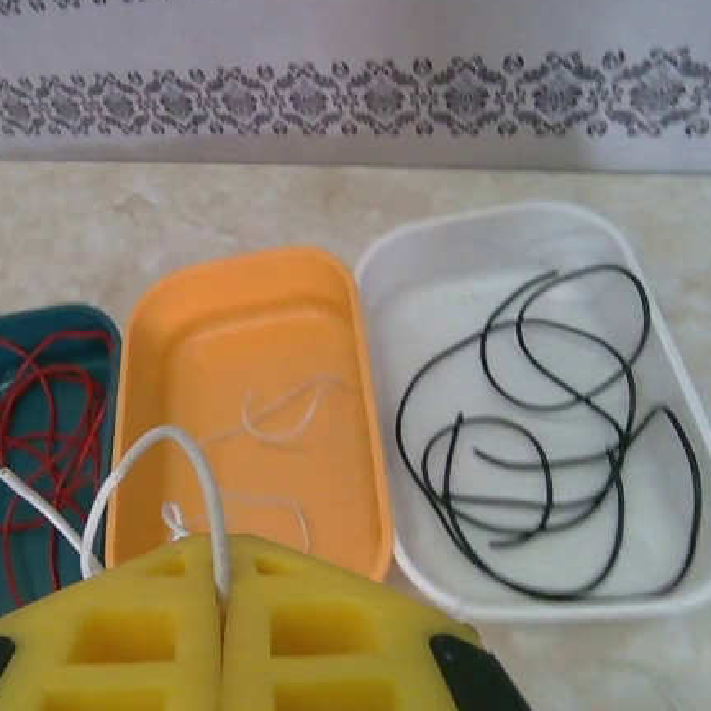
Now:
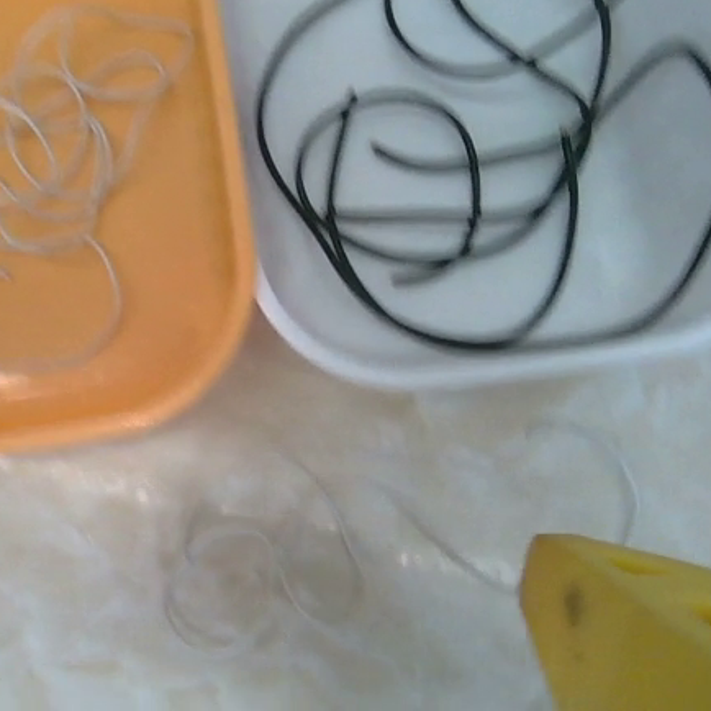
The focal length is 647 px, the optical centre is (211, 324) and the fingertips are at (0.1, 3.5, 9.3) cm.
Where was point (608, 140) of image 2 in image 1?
[640, 455]
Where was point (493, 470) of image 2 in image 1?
[575, 694]
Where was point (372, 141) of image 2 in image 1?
[474, 447]
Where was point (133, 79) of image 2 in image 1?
[315, 400]
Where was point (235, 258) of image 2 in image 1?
[379, 524]
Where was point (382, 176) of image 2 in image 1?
[482, 471]
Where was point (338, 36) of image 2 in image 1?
[450, 376]
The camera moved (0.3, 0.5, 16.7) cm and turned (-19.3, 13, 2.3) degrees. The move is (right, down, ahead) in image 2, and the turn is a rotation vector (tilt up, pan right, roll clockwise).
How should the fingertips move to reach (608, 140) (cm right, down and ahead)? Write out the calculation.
In image 1: (640, 455)
Lens distortion: small
With the camera's turn undone = (640, 455) rotated by (19.3, -13, -2.3) degrees = (451, 219)
Shift in x = 451 - 608 = -157 px
Pixels from centre = 451 - 211 = 240 px
Depth = (focal length * move right - pixels from centre * move ahead) / shift = (647 * 0.3 - 240 * 16.7) / (-157) = (194.1 - 4008) / (-157) = -3813.9 / (-157) = 24.3 cm
Right of the camera: about 15.1 cm
Down from the camera: about -7.0 cm
Offset = (right, down, depth) - fingertips = (15.1, -7.0, 24.3) - (0.1, 3.5, 9.3) = (15.0, -10.5, 15.0) cm
Between the fingers? no
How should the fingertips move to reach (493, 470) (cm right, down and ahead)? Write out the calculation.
In image 1: (575, 694)
Lens distortion: small
With the camera's turn undone = (575, 694) rotated by (19.3, -13, -2.3) degrees = (380, 415)
Shift in x = 380 - 493 = -113 px
Pixels from centre = 380 - 211 = 169 px
Depth = (focal length * move right - pixels from centre * move ahead) / shift = (647 * 0.3 - 169 * 16.7) / (-113) = (194.1 - 2822.3) / (-113) = -2628.2 / (-113) = 23.3 cm
Right of the camera: about 10.3 cm
Down from the camera: about 5.3 cm
Offset = (right, down, depth) - fingertips = (10.3, 5.3, 23.3) - (0.1, 3.5, 9.3) = (10.2, 1.8, 14.0) cm
Between the fingers? no
